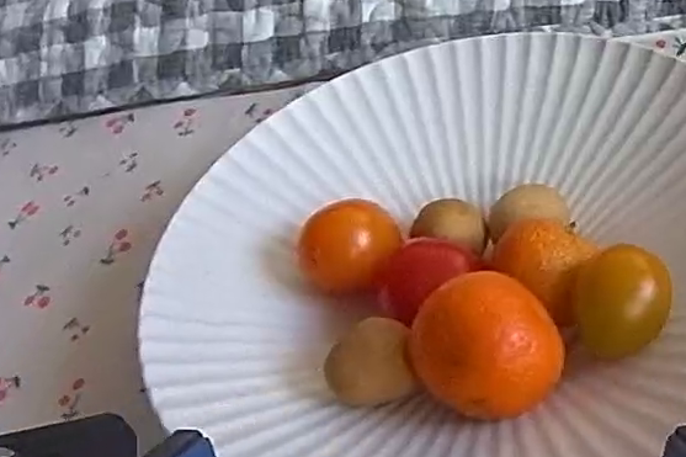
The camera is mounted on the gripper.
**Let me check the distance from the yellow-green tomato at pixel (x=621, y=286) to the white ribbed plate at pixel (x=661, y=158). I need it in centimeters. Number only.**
7.4

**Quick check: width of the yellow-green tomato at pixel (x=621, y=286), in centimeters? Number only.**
2.8

